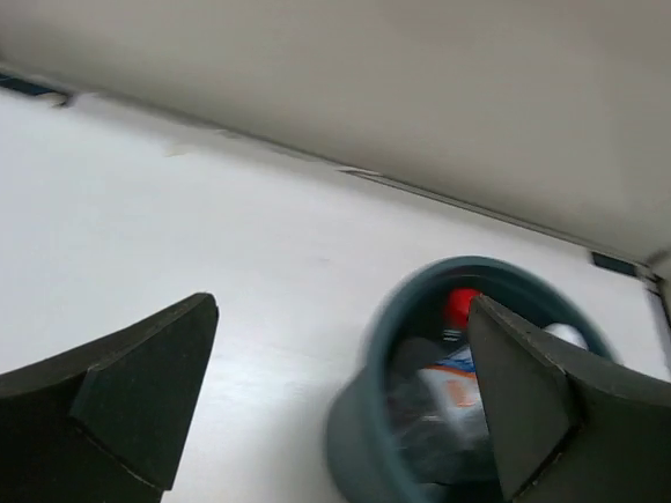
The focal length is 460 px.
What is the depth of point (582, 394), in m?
0.07
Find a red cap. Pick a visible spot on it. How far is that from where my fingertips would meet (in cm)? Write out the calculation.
Where the fingertips would meet: at (339, 305), depth ≈ 14.9 cm
Red cap: at (455, 312), depth ≈ 39.1 cm
Forward = object depth − fingertip depth = 39.1 − 14.9 = 24.2 cm
Right of the fingertips ≈ 9.1 cm
Down from the fingertips ≈ 3.4 cm
Total distance = √(forward² + right² + down²) = √(24.2² + 9.1² + 3.4²) = 26.1 cm
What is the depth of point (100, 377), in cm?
8.4
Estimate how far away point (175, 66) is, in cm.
62.5
